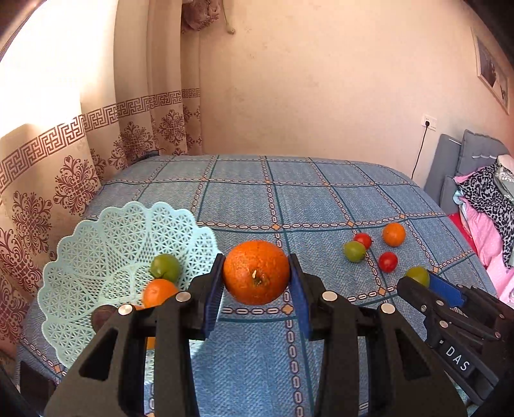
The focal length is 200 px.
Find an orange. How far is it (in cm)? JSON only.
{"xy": [256, 268], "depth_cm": 9.6}
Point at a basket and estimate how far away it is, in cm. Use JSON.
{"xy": [102, 264], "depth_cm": 19.0}
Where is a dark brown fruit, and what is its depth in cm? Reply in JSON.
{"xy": [102, 313], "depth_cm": 12.5}
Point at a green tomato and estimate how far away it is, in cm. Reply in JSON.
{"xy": [164, 265], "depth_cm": 18.3}
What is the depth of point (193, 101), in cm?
89.2
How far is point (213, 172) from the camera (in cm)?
40.7
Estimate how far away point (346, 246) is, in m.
0.239
